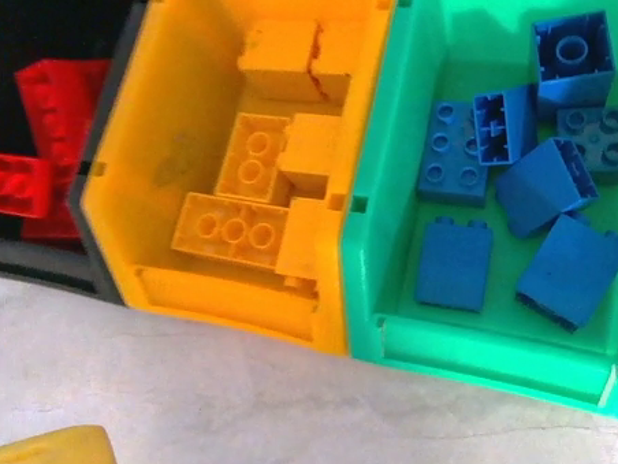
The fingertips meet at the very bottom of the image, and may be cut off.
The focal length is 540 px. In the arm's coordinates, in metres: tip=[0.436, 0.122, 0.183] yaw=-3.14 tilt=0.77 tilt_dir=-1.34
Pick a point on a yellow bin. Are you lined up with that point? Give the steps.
Yellow bin: at (219, 186)
Where the gripper would land if lowered vertically: (454, 426)
Error right in the image ≈ -0.114 m
Error up in the image ≈ 0.121 m
Image right, in the arm's axes = (cos(yaw), sin(yaw)) = (cos(-3.14), sin(-3.14)) = (-1.000, -0.002)
Image up, in the arm's axes = (-sin(yaw), cos(yaw)) = (0.002, -1.000)
Move = error right · image right + error up · image up = -0.114 · (-1.000, -0.002) + 0.121 · (0.002, -1.000) = (0.114, -0.121) m
Target = tip + move = (0.436, 0.122) + (0.114, -0.121) = (0.550, 0.001) m
Length of the move = √(0.114² + (-0.121)²) = 0.166 m
Lined up (within 0.02 m)? 0.166 ≥ 0.02, so no
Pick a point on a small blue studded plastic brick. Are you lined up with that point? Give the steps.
Small blue studded plastic brick: at (577, 262)
Where the gripper would land if lowered vertically: (454, 426)
Error right in the image ≈ 0.057 m
Error up in the image ≈ 0.066 m
Image right, in the arm's axes = (cos(yaw), sin(yaw)) = (cos(-3.14), sin(-3.14)) = (-1.000, -0.002)
Image up, in the arm's axes = (-sin(yaw), cos(yaw)) = (0.002, -1.000)
Move = error right · image right + error up · image up = 0.057 · (-1.000, -0.002) + 0.066 · (0.002, -1.000) = (-0.057, -0.066) m
Target = tip + move = (0.436, 0.122) + (-0.057, -0.066) = (0.379, 0.056) m
Length of the move = √((-0.057)² + (-0.066)²) = 0.087 m
Lined up (within 0.02 m)? 0.087 ≥ 0.02, so no
